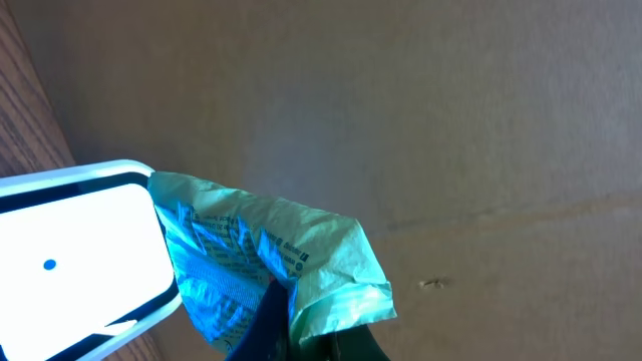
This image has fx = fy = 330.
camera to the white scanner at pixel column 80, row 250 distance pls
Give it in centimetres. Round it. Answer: 15 cm
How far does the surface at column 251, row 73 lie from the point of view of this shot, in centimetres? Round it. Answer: 21 cm
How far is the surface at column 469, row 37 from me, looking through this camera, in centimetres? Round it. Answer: 18 cm
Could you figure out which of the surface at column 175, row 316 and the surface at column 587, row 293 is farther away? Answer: The surface at column 175, row 316
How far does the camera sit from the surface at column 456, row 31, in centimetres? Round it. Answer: 18 cm
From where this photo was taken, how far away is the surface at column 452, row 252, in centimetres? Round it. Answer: 21 cm
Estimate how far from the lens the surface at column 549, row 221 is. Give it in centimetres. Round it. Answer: 19 cm
